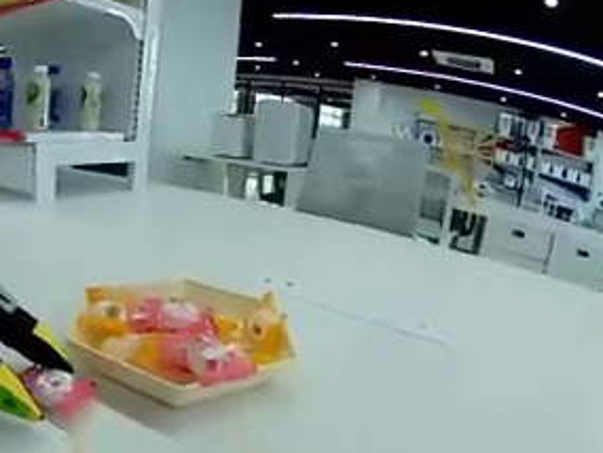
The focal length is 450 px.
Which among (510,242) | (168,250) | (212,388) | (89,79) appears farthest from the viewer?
(510,242)

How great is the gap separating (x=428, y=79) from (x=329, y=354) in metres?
6.42

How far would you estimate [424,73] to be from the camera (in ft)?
19.93

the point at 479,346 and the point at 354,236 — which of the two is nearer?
the point at 479,346

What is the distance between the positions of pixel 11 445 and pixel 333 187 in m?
1.50

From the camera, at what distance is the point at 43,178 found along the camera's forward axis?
0.92 meters

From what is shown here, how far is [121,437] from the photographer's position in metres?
0.27

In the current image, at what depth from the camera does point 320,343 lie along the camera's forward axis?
47.4 cm

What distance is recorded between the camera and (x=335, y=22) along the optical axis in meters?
5.40

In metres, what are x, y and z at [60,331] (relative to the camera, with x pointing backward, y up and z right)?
(-0.385, -0.104, -0.235)

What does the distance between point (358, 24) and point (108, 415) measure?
588.2cm

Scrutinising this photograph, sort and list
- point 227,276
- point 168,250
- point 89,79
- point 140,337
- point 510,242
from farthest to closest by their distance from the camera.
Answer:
point 510,242 → point 89,79 → point 168,250 → point 227,276 → point 140,337

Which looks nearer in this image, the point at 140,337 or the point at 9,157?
the point at 140,337

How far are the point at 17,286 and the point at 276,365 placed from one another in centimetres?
34.6

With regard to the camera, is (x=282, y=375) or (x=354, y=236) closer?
(x=282, y=375)

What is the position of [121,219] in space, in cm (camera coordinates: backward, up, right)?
(-87.6, 1.8, -37.1)

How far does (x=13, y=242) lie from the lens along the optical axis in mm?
617

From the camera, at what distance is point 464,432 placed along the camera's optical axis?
0.35m

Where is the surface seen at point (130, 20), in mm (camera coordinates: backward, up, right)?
(-1071, 580, -432)

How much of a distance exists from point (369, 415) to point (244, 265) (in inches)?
15.24

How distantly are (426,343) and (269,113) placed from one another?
2.35 metres

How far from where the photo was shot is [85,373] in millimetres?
328

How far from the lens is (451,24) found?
4583 mm
